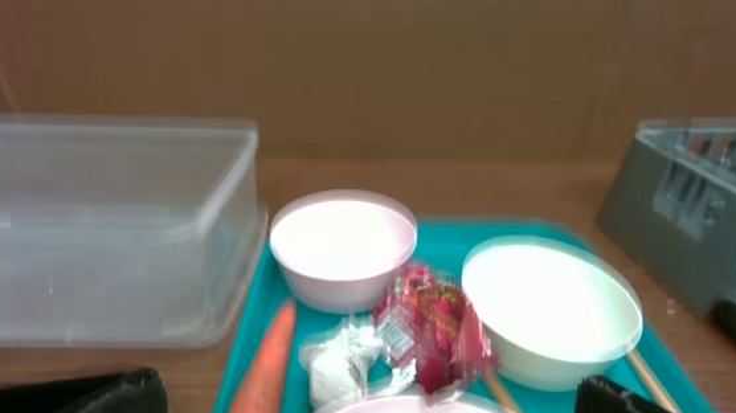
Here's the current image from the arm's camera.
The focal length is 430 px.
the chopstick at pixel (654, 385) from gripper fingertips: 10.9 in
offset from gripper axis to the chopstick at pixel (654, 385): 7.5 in right and 5.6 in down
